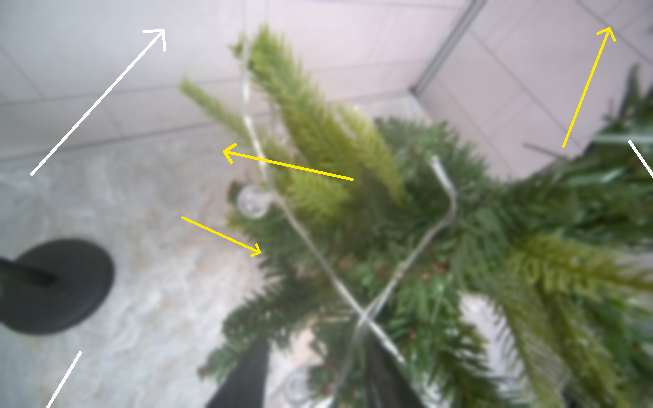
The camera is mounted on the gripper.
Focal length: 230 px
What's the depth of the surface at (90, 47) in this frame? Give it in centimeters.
From where the picture was taken, the surface at (90, 47) is about 30.6 centimetres away.
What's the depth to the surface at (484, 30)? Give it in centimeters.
From where the picture was taken, the surface at (484, 30) is about 56.5 centimetres away.
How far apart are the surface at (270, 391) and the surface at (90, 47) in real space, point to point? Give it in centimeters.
The surface at (90, 47) lies at a distance from the surface at (270, 391) of about 50.0 centimetres.
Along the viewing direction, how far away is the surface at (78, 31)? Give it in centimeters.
The estimated depth of the surface at (78, 31) from the camera is 28.8 centimetres.
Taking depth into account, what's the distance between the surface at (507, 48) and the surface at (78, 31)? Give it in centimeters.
The direct distance between the surface at (507, 48) and the surface at (78, 31) works out to 80.7 centimetres.
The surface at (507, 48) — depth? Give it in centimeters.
The surface at (507, 48) sits 53.8 centimetres from the camera.
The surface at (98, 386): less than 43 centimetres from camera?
Yes
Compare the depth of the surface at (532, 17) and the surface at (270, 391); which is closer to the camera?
Between the surface at (532, 17) and the surface at (270, 391), the one that comes first in depth is the surface at (270, 391).
